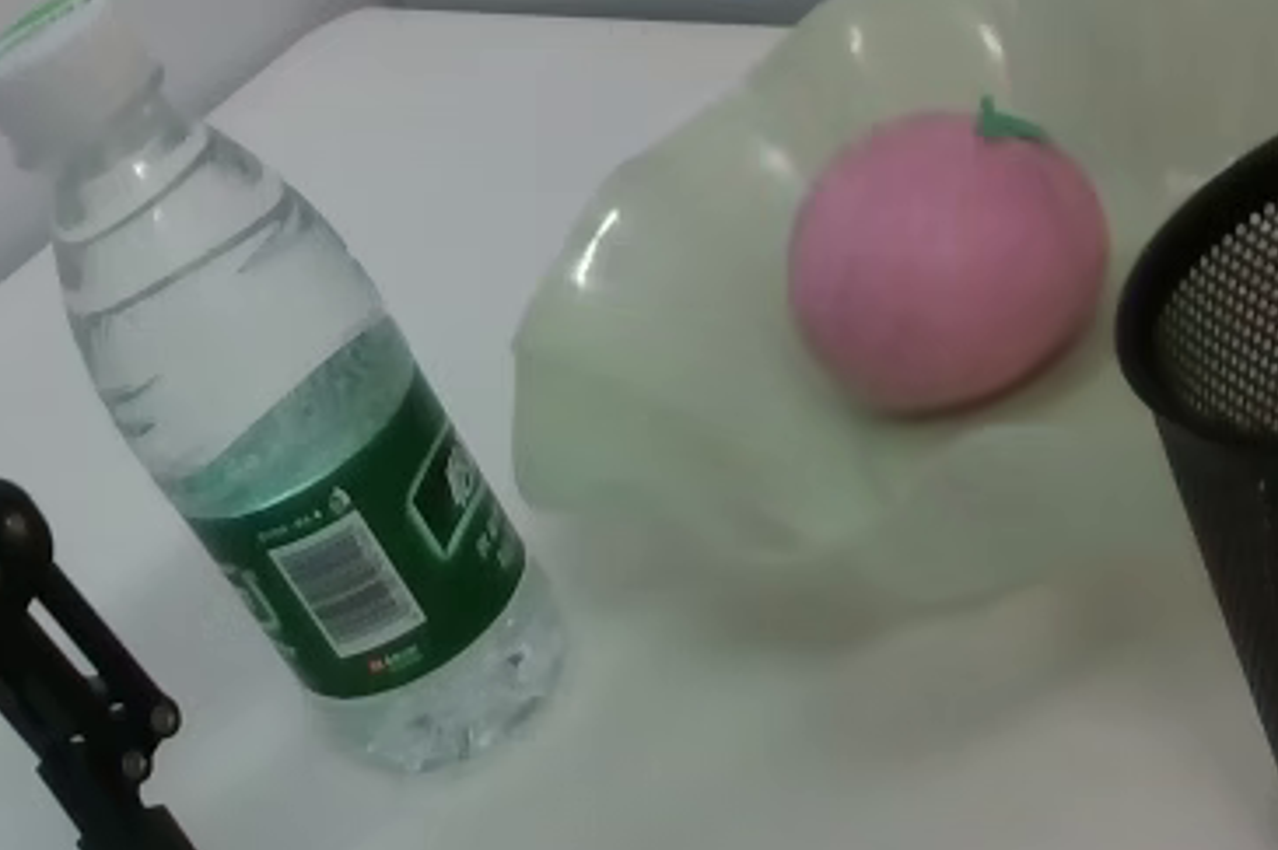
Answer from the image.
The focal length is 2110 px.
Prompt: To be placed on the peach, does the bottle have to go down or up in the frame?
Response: Up.

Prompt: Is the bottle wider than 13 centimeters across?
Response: No.

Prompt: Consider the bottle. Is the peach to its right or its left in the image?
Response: Right.

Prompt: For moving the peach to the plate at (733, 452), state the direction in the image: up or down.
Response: Down.

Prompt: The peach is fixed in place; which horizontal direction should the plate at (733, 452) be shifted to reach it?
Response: Right.

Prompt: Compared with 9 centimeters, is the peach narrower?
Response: Yes.

